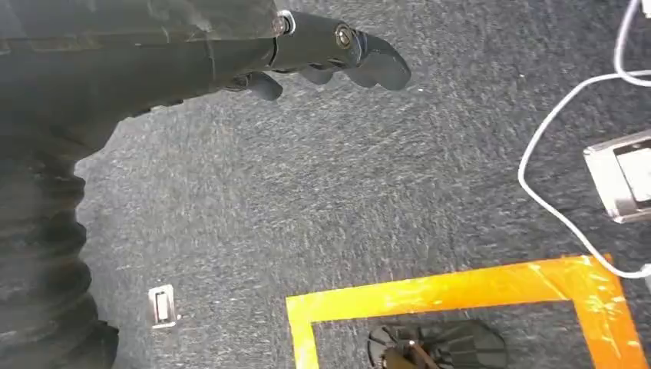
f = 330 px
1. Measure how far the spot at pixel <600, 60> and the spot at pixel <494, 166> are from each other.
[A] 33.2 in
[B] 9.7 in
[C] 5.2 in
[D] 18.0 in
B
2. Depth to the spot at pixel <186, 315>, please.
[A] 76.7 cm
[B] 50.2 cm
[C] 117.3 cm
C
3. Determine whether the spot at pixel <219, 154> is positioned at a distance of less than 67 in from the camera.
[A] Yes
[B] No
A
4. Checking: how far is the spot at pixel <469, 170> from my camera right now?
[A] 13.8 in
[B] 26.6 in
B
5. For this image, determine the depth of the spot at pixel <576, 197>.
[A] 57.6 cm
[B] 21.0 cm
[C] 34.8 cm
A
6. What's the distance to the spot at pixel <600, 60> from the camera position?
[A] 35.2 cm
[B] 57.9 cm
B
